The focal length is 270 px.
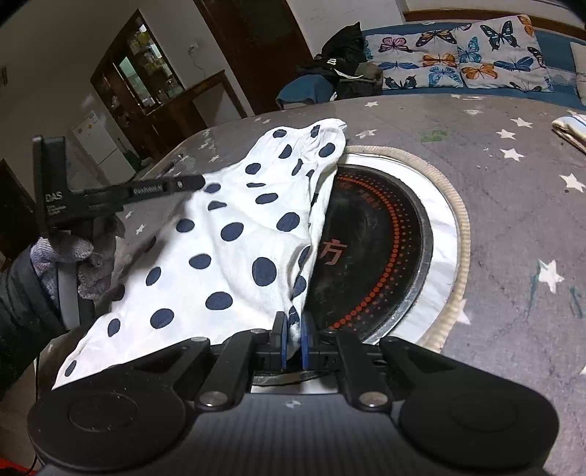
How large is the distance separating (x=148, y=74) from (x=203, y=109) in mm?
1214

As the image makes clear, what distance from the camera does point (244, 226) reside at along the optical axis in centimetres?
21.5

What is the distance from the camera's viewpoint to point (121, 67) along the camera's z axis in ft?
9.421

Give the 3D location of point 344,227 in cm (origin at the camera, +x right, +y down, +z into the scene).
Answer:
(4.4, -2.2, 22.4)

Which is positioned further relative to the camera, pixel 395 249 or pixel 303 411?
pixel 395 249

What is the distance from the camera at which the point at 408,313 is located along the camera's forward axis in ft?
0.506

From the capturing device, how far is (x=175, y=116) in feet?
7.086

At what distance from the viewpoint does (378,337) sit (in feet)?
0.489

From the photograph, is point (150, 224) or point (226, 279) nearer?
point (226, 279)

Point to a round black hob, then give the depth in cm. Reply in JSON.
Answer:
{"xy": [385, 237], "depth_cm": 20.1}

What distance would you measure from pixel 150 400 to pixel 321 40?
244.4 cm

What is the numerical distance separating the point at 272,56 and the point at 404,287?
108.36 inches

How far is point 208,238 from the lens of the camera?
23.1 centimetres

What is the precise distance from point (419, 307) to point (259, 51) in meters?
2.848

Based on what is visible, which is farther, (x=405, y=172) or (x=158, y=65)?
(x=158, y=65)

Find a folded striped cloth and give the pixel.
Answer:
(571, 127)

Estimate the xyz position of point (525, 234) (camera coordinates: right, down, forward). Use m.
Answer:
(0.171, -0.014, 0.145)

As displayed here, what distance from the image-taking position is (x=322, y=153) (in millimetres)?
267

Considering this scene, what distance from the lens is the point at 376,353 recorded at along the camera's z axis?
8.5cm
